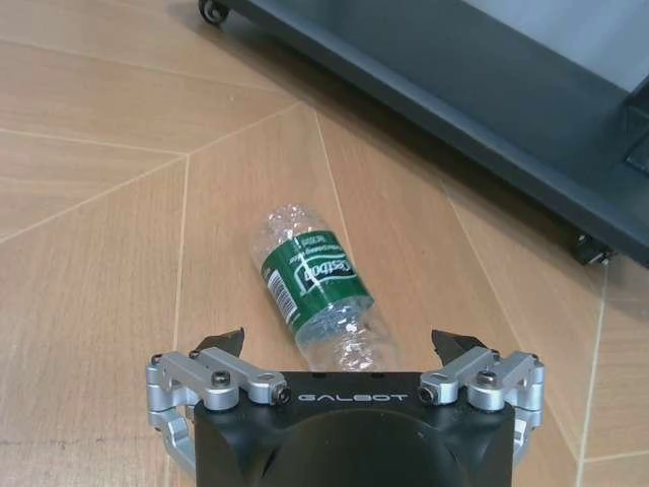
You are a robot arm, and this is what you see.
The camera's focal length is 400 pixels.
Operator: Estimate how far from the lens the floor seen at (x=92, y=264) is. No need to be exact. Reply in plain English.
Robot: 27 cm from the camera.
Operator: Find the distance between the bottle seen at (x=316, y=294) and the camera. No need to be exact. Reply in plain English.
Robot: Depth: 25 cm.
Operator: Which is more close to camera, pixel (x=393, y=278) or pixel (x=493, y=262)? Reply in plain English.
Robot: pixel (x=393, y=278)
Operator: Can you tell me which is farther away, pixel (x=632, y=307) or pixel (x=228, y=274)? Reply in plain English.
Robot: Probably pixel (x=632, y=307).
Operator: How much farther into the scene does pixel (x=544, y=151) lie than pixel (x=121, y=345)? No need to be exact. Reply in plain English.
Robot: Just about 15 cm.
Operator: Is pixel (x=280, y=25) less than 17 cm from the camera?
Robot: no
